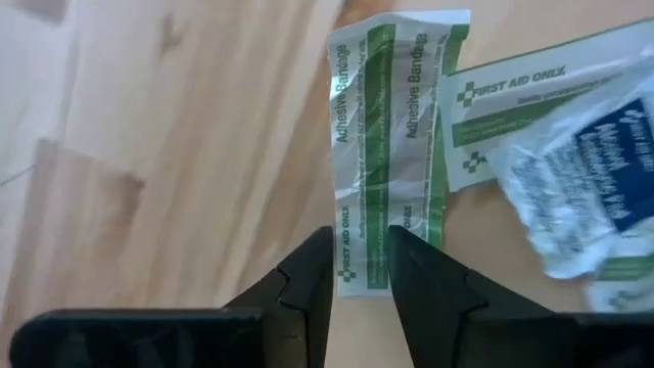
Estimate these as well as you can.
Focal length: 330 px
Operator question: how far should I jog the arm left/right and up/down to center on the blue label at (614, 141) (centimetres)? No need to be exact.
6 centimetres to the right / 4 centimetres up
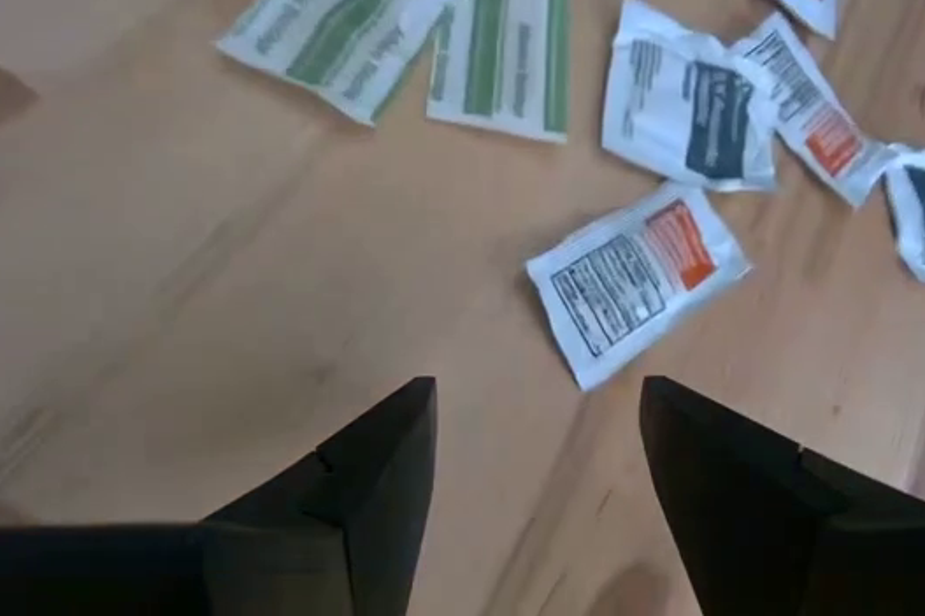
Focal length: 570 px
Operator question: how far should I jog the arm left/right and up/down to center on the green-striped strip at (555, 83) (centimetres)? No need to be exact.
1 centimetre to the right / 6 centimetres up
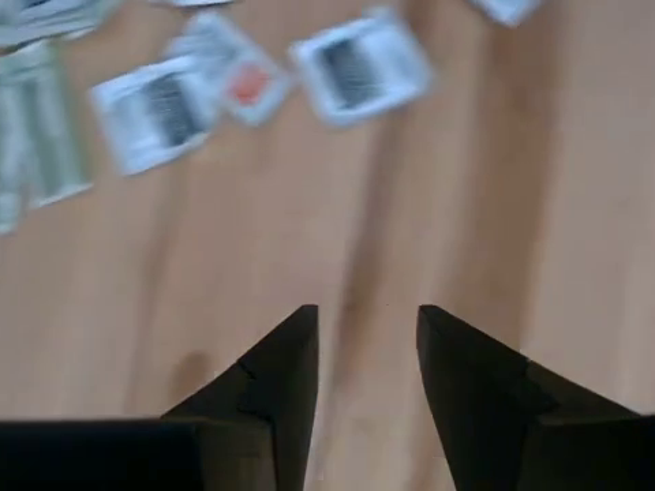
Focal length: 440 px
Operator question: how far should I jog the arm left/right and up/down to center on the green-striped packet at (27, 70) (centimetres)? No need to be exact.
17 centimetres to the left / 6 centimetres up
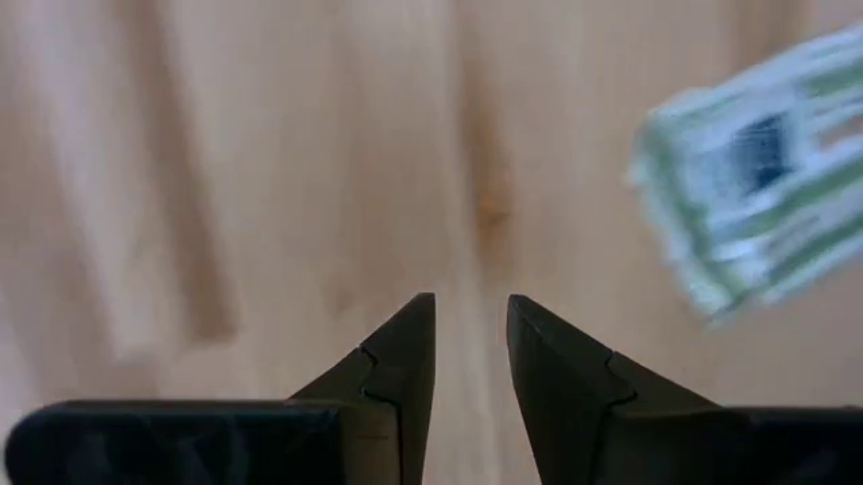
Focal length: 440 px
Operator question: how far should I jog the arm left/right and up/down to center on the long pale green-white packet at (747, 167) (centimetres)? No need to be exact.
10 centimetres to the right / 3 centimetres up
